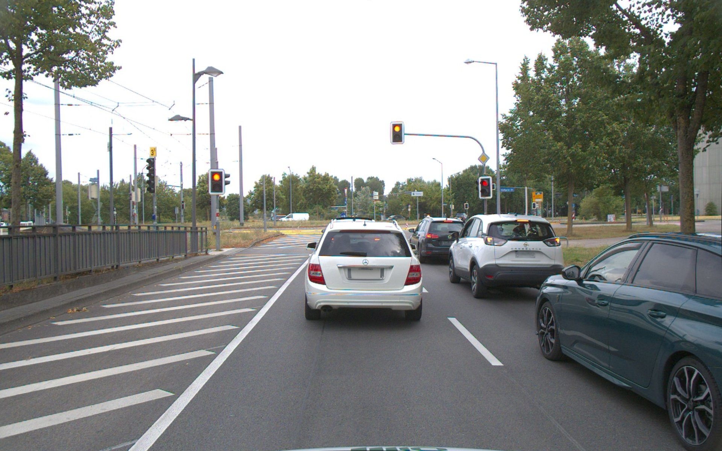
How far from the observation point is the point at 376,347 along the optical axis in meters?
7.36

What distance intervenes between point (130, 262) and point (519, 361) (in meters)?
10.4

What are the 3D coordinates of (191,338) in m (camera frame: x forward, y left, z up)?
(7.68, 2.22, -1.40)

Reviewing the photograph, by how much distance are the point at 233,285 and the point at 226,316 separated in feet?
14.1

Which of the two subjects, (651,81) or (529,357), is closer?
(529,357)

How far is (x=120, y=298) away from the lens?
11260mm

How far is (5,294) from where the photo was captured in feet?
29.6

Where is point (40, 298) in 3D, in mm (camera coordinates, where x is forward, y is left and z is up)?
(9714, 5231, -1170)

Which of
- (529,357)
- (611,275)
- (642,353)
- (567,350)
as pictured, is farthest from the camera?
(529,357)

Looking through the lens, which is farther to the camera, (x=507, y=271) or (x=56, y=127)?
(x=56, y=127)

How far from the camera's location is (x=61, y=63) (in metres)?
11.0

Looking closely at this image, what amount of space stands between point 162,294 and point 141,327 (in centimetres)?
354

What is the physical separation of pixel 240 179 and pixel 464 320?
47.0 metres

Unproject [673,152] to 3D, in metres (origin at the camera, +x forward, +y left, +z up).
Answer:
(42.92, -21.67, 4.70)

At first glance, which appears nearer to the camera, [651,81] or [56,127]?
[651,81]

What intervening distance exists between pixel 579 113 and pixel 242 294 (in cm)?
2796

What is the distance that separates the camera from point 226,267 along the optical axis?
58.7 feet

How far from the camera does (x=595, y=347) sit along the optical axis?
5.78 m

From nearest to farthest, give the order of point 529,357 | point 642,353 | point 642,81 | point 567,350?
point 642,353 < point 567,350 < point 529,357 < point 642,81

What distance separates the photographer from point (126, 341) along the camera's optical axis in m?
7.45

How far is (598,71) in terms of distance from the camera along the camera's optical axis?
1216 cm

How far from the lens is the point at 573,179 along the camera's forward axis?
3754 centimetres

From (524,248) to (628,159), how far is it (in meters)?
32.9
